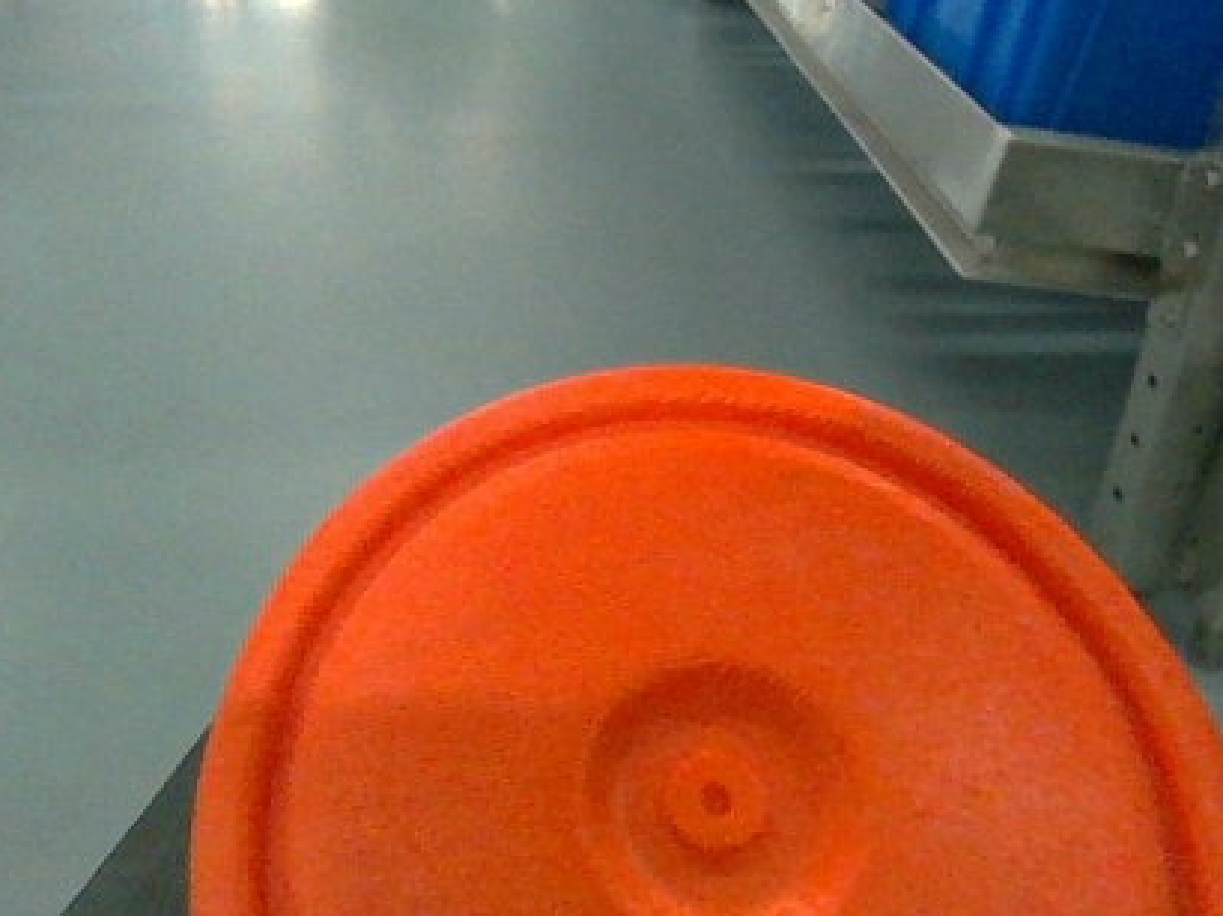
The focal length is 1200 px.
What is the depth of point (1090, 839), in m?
0.063
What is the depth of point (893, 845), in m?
0.065
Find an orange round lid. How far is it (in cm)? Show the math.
Location: (687, 723)
Opposite edges: (219, 719), (1206, 719)
Apparent size = 1206 − 219 = 987 px
Real size ≈ 5.5 cm
Depth = focal length × real size / apparent size = 1200 × 5.5 / 987 = 6.7 cm
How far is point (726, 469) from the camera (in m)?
0.067
